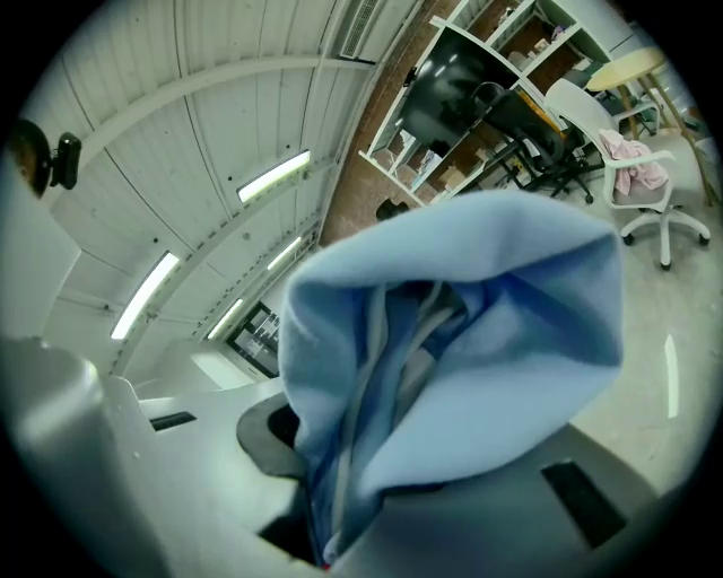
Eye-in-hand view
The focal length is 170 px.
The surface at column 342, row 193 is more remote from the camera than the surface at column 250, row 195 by 2.1 m.
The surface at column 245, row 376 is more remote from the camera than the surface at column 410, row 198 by 0.7 m.
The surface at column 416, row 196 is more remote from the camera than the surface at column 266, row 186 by 0.4 m.
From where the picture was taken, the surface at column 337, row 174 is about 3.4 m away.
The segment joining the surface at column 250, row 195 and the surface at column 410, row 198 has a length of 2.7 m.
